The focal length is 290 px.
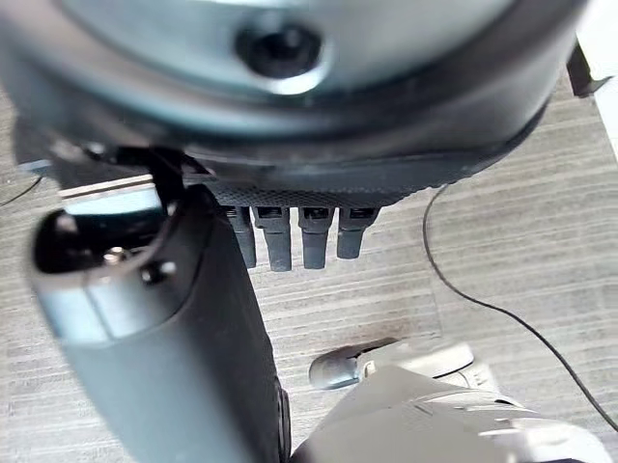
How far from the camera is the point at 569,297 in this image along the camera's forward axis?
57.7 cm

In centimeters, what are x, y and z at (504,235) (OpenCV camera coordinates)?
(40.9, -1.2, 60.7)

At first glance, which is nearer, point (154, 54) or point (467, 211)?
point (154, 54)

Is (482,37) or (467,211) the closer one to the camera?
(482,37)

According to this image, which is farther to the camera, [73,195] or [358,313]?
[358,313]

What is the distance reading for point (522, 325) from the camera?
0.576 meters

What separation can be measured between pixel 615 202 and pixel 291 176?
2.658ft

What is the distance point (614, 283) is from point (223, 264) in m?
0.800

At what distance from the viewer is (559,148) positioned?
0.611m

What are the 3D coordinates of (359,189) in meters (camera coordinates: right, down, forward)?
(0.013, -0.013, 0.071)

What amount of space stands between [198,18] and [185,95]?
0.034 ft

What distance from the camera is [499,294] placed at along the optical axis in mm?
594

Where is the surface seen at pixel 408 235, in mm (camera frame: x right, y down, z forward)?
(215, -12, 622)

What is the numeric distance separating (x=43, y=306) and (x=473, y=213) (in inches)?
27.51

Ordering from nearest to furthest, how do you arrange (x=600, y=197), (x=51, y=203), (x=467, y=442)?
1. (x=467, y=442)
2. (x=600, y=197)
3. (x=51, y=203)

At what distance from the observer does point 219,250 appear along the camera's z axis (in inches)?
2.38

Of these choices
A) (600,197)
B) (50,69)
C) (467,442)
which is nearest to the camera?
(50,69)

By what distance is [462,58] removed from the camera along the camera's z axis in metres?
0.048

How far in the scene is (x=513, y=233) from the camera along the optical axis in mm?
605

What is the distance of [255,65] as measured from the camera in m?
0.045

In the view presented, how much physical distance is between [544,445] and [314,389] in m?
0.518

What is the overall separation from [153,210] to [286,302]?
61.3 centimetres

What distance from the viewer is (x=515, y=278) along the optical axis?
59.5cm
